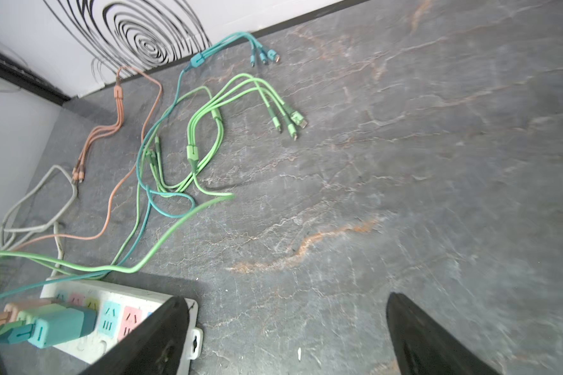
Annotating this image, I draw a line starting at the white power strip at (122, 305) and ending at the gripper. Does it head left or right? right
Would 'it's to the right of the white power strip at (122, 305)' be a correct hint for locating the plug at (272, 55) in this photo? yes
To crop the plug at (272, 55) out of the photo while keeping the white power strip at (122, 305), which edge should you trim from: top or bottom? top
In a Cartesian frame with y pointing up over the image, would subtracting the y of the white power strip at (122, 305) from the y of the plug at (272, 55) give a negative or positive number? positive
